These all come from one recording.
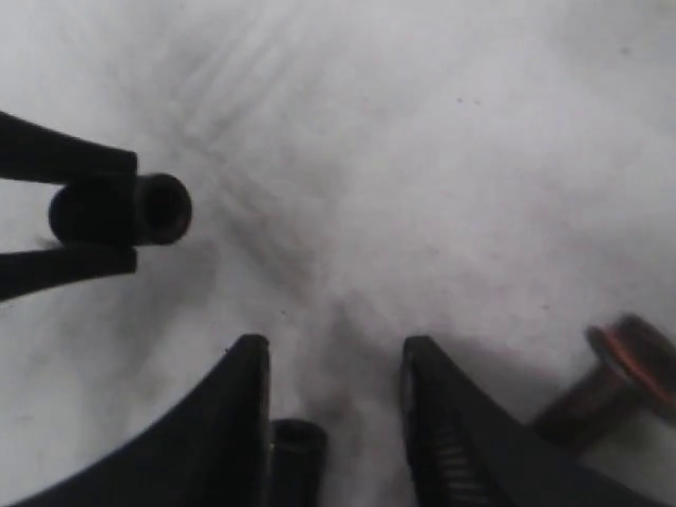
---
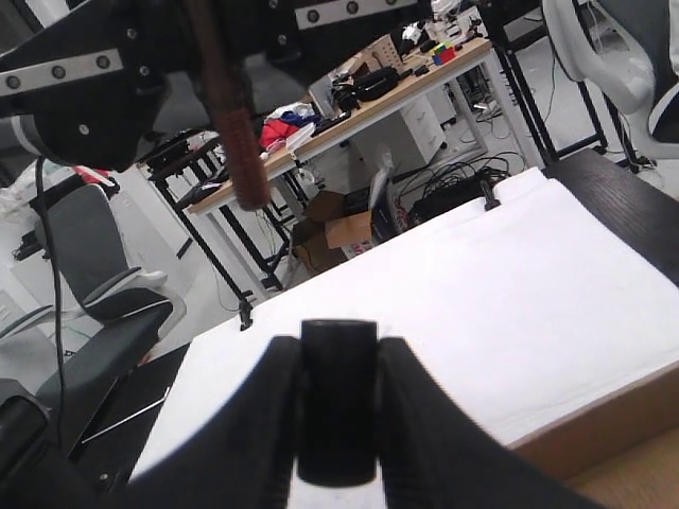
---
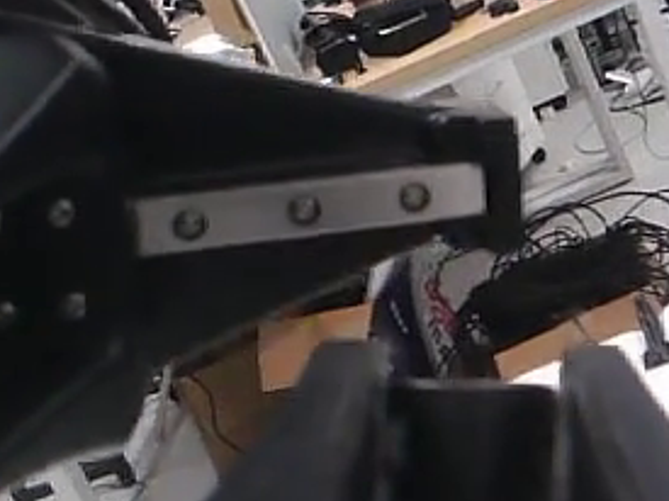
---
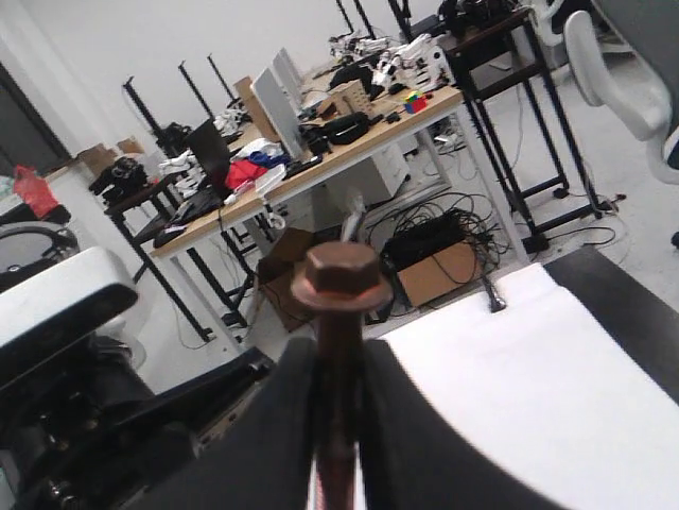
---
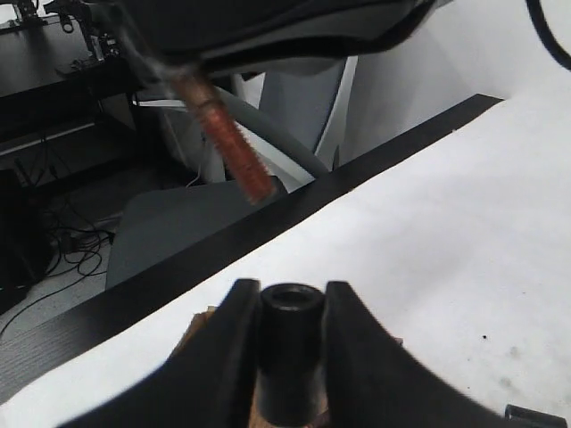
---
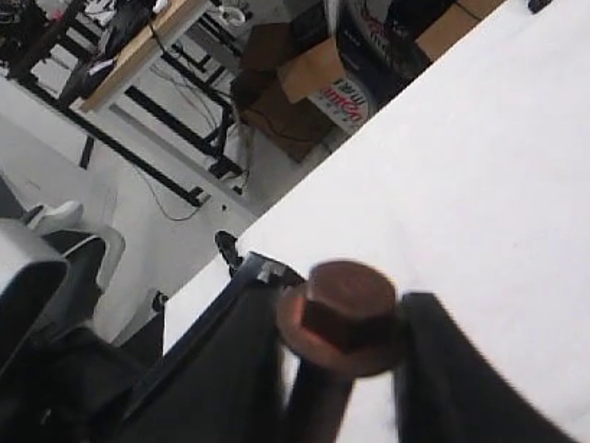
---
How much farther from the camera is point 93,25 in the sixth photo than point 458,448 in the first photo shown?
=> 238.9 cm
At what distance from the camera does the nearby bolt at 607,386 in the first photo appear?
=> approx. 10.9 cm
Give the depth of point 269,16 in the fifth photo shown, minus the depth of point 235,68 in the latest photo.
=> -315.8 cm
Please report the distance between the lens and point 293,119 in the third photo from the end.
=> approx. 225.2 cm
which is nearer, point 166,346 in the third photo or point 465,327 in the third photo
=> point 166,346 in the third photo
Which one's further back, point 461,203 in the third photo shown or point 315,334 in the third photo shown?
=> point 315,334 in the third photo shown
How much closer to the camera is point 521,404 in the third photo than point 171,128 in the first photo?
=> 4.4 cm
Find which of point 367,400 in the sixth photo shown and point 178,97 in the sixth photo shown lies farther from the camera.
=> point 178,97 in the sixth photo shown
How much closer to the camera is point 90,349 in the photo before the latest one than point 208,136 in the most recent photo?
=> 274.3 cm
